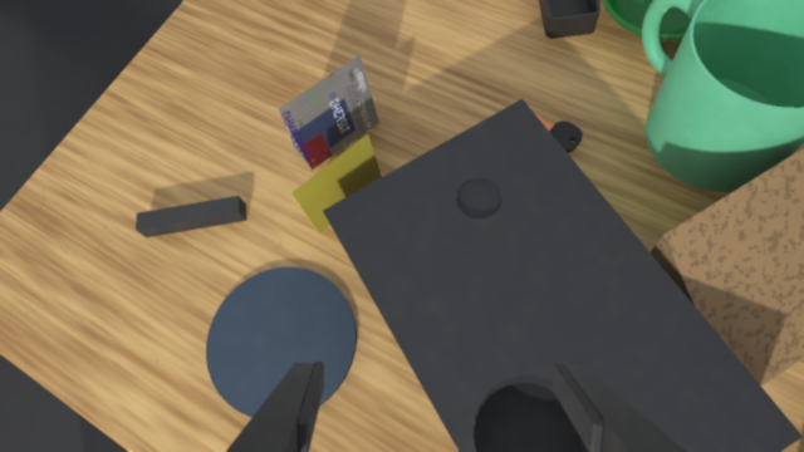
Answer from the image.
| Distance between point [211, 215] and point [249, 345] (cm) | 9.0 |
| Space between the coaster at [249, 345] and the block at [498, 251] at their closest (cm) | 1.4 |
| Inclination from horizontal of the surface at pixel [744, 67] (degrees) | 89 |
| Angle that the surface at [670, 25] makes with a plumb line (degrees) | 87 |
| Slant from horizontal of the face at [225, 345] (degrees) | 0 |
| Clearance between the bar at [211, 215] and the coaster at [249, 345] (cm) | 4.1 |
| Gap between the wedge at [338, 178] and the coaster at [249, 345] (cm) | 2.6 |
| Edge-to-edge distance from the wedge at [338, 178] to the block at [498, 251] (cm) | 1.7 |
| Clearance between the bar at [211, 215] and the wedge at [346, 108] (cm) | 5.0 |
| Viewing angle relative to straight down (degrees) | 24 |
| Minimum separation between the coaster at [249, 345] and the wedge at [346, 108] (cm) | 7.2 |
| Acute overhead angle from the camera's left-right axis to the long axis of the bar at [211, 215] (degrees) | 7 |
